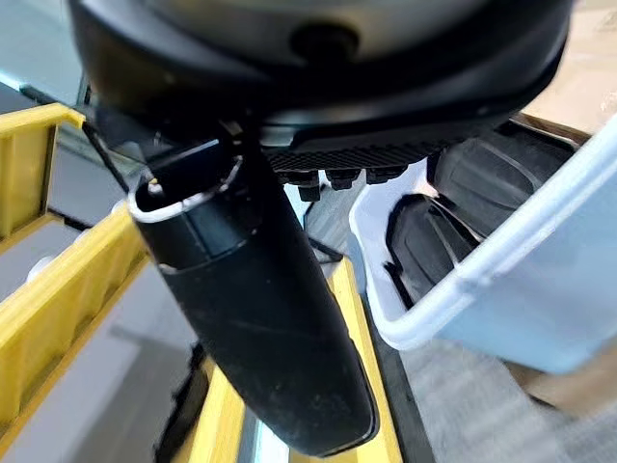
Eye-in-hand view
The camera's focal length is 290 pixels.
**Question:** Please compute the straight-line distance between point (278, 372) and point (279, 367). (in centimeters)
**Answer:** Approx. 0.2 cm

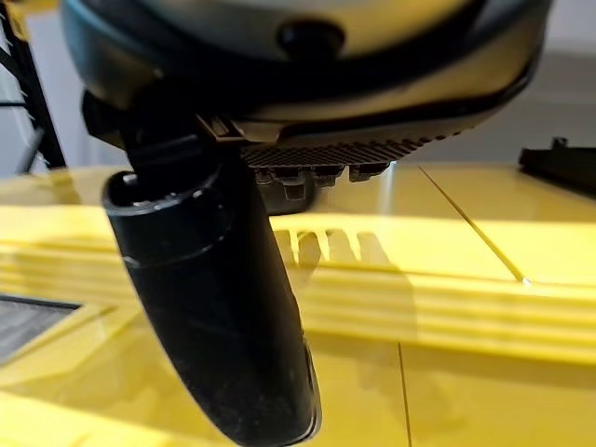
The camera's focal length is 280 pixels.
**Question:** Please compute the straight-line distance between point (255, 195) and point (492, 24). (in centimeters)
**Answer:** Approx. 5.4 cm

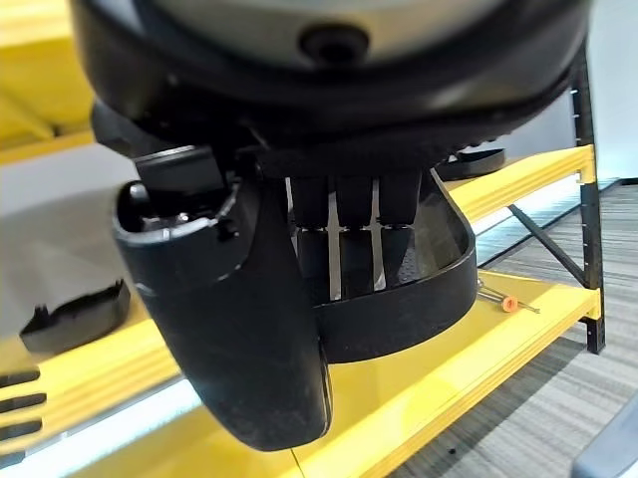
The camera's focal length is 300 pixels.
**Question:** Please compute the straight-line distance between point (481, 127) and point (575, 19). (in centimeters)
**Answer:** Approx. 2.0 cm

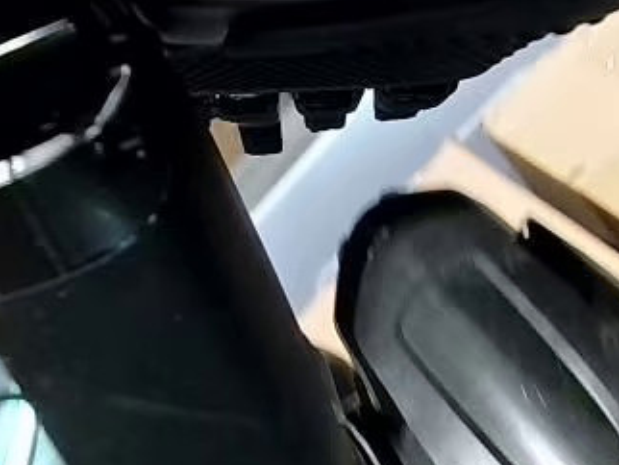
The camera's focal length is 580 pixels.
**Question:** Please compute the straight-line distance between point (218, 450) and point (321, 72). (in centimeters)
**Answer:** Approx. 4.9 cm

